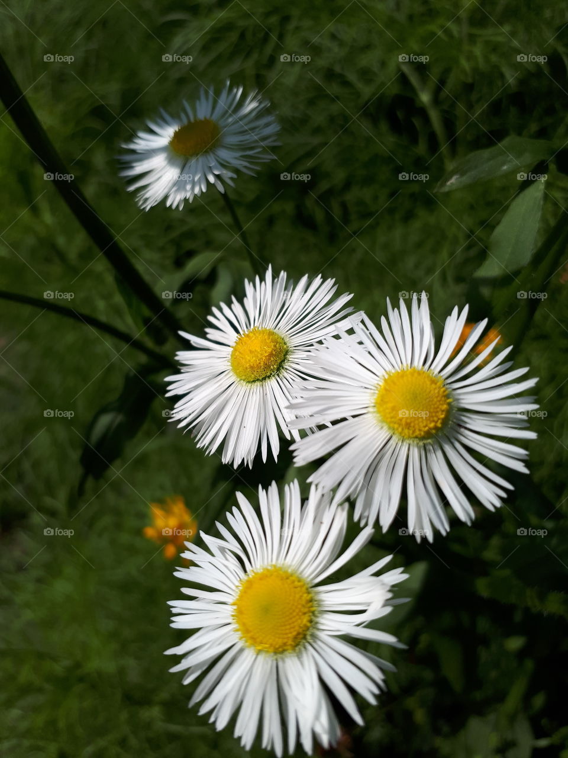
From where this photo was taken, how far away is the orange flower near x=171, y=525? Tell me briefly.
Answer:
About 0.190 m.
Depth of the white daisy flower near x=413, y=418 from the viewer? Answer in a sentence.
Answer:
The white daisy flower near x=413, y=418 sits about 0.116 m away.
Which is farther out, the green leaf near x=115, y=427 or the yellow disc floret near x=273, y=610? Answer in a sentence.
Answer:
The green leaf is further away.
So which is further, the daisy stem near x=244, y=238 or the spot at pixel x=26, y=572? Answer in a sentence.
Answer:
The spot at pixel x=26, y=572 is further.
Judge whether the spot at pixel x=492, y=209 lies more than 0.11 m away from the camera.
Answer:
Yes.
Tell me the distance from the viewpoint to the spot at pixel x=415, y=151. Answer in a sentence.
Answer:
I'd estimate 0.198 m.
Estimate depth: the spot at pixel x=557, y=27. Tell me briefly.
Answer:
0.183 m, roughly.
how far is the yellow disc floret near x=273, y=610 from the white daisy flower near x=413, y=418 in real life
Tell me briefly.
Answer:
approx 0.033 m
